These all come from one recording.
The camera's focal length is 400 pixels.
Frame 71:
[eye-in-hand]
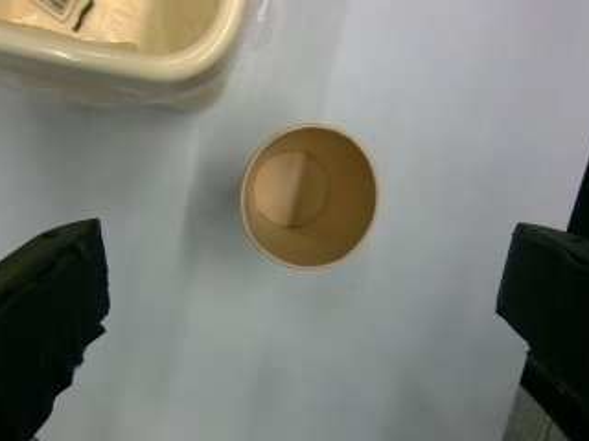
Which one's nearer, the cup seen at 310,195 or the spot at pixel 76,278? The spot at pixel 76,278.
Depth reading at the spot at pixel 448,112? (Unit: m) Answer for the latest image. 0.295 m.
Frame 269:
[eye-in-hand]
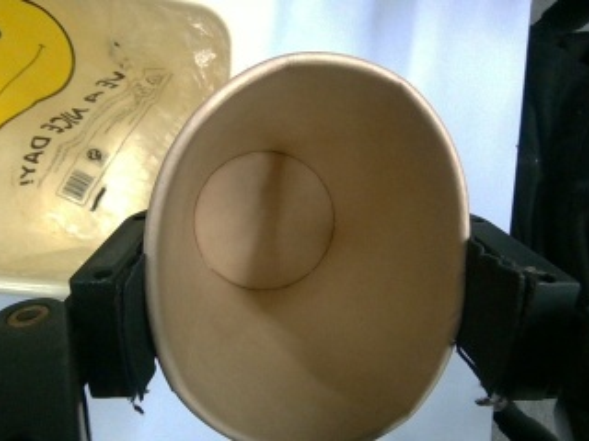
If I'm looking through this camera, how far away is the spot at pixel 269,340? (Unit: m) 0.103 m.
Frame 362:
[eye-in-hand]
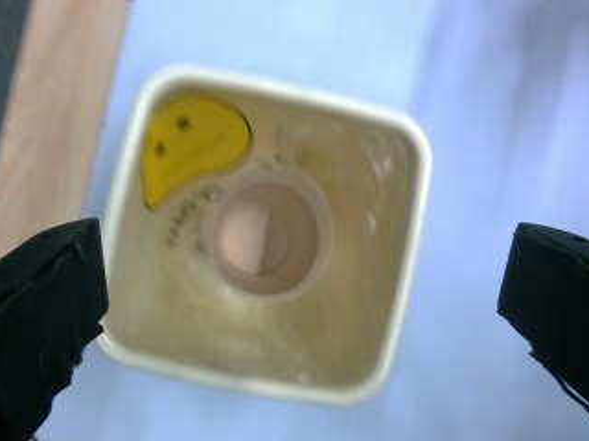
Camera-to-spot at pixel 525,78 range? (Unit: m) 0.375 m.
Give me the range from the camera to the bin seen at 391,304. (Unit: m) 0.213 m.
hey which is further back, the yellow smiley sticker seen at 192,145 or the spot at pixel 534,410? The spot at pixel 534,410.
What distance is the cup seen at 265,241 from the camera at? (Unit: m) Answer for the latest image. 0.340 m.
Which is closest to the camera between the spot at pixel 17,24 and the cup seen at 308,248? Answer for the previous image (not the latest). The cup seen at 308,248.
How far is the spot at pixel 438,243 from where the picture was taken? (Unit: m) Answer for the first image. 0.308 m.
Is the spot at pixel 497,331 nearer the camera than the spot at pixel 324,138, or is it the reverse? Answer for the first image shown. The spot at pixel 324,138.
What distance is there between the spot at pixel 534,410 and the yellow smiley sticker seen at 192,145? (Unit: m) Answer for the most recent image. 0.370 m.
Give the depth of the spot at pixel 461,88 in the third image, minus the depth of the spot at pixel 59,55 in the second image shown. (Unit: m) 0.147 m.
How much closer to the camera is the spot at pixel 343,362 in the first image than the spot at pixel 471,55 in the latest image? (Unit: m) 0.061 m.
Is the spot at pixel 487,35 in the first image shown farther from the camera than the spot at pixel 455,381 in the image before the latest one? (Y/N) N.
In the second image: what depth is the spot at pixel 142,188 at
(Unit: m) 0.322 m.
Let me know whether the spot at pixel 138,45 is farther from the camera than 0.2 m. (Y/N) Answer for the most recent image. Y.
